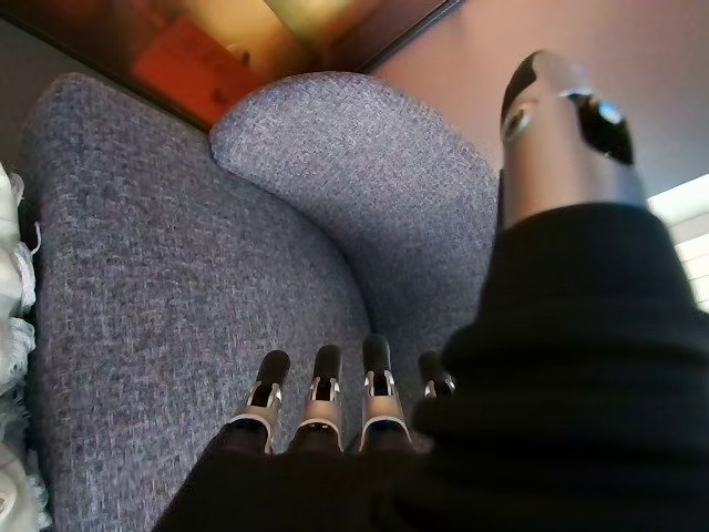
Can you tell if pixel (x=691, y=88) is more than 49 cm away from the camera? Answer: Yes.
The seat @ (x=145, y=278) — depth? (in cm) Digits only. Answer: 35.3
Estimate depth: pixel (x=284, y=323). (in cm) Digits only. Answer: 49.5
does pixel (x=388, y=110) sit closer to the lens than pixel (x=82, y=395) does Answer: No.
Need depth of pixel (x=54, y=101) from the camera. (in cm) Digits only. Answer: 36.9
